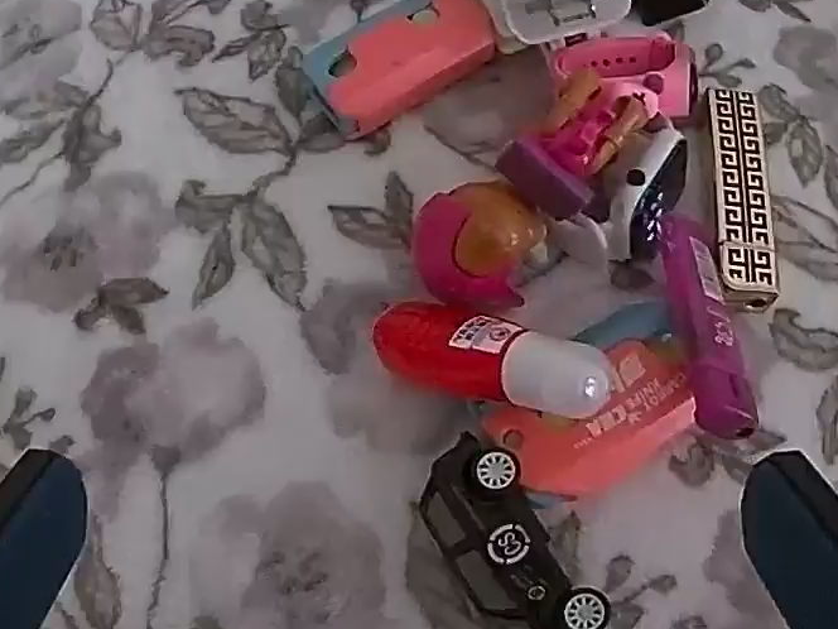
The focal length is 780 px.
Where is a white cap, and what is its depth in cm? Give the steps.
Pixel: (543, 373)
Edge pixels: (501, 362), (611, 390)
Size in the image = √((611 - 501)² + (390 - 362)²) = 114 px
Physical size ≈ 2.9 cm
Depth = focal length × physical size / size in the image = 780 × 2.9 / 114 = 19.8 cm
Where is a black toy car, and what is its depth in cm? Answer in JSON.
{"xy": [480, 515], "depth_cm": 19.0}
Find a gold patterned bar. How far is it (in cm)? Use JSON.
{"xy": [746, 259], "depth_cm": 23.0}
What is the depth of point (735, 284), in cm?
22.6
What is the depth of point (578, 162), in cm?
21.3
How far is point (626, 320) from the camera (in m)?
0.22
